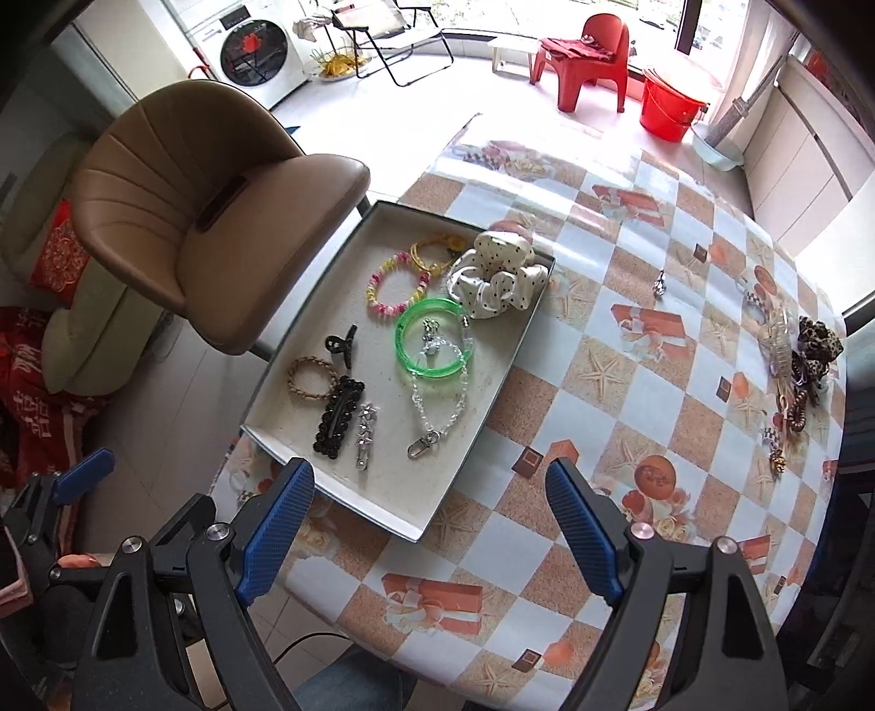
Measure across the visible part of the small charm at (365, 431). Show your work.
Real span ≈ 6.5 cm
Endpoints: (360, 470), (369, 402)
Apparent span = √((369 - 360)² + (470 - 402)²) = 69 px
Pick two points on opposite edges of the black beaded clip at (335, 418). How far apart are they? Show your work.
Real span ≈ 8.0 cm
Endpoints: (321, 453), (352, 378)
Apparent span = √((352 - 321)² + (453 - 378)²) = 81 px
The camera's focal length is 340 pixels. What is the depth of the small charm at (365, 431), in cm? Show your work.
Depth = focal length × real span / apparent span = 340 × 6.5 / 69 = 32.0 cm
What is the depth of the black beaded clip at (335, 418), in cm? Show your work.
Depth = focal length × real span / apparent span = 340 × 8.0 / 81 = 33.6 cm
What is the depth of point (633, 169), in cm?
34.9
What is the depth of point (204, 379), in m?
1.035
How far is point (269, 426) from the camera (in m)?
0.332
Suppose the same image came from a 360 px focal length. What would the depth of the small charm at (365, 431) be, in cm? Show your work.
Depth = focal length × real span / apparent span = 360 × 6.5 / 69 = 33.9 cm
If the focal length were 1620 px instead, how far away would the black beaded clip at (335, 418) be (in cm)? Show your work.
Depth = focal length × real span / apparent span = 1620 × 8.0 / 81 = 160.0 cm
